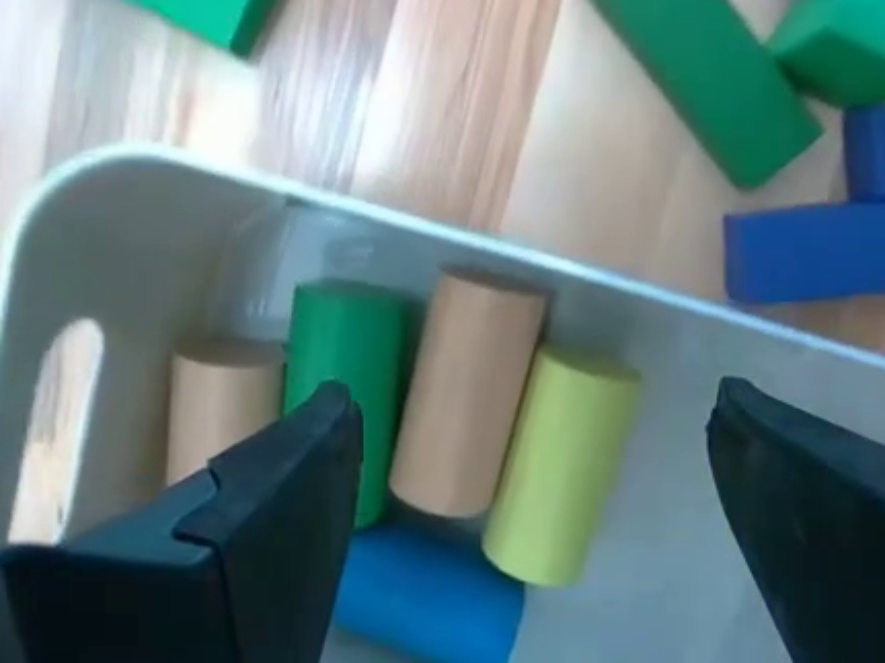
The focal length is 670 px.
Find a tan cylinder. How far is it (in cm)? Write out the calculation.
Position in the image: (467, 386)
Opposite edges: (435, 514), (494, 285)
Size in the image = sqrt((494 - 435)^2 + (514 - 285)^2) = 236 px
True size: about 6.0 cm
Distance = focal length * true size / size in the image = 670 * 6.0 / 236 = 17.0 cm
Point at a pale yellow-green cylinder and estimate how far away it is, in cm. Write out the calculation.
Position in the image: (559, 460)
Opposite edges: (527, 584), (593, 359)
Size in the image = sqrt((593 - 527)^2 + (584 - 359)^2) = 234 px
True size: about 6.1 cm
Distance = focal length * true size / size in the image = 670 * 6.1 / 234 = 17.5 cm
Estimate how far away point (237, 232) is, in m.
0.186
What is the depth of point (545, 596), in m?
0.209
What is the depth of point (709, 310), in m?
0.112
